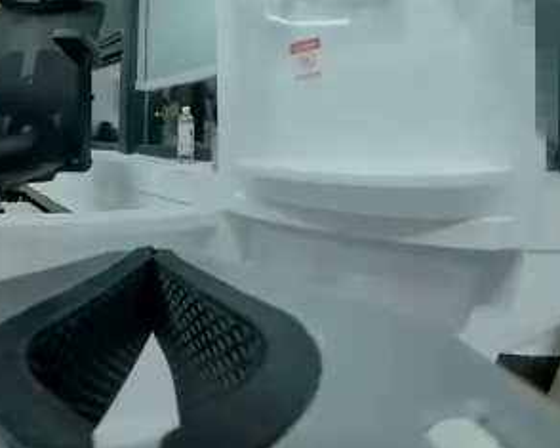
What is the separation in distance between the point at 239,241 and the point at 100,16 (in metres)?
0.972

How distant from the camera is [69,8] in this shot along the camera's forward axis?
2.102 ft

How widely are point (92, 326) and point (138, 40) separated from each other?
158.8cm

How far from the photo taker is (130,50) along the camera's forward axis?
3.775ft

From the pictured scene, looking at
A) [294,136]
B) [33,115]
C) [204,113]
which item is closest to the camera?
[294,136]

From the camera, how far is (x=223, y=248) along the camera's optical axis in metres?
0.356

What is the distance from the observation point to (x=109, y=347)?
0.274 feet

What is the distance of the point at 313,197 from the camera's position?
26.3cm

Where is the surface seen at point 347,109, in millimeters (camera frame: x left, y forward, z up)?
(-68, 270, 101)

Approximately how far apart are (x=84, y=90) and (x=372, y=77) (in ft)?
2.120

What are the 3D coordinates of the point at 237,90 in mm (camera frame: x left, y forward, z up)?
(39, 289, 140)

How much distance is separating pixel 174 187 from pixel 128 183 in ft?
0.795

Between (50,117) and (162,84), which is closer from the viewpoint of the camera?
(50,117)

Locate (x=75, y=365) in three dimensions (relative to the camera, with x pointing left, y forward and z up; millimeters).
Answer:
(49, 67, -43)

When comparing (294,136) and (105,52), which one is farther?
(105,52)

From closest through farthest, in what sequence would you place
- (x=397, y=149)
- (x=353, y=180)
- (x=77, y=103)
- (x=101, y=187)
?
(x=353, y=180), (x=397, y=149), (x=77, y=103), (x=101, y=187)

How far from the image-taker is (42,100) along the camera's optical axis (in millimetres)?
658

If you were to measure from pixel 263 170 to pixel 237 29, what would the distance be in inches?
6.36

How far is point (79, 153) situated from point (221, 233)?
53.1cm

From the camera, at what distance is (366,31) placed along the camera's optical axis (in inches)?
9.49

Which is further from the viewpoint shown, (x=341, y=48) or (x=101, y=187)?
(x=101, y=187)

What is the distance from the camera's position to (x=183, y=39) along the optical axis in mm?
1077

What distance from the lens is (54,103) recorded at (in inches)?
26.57
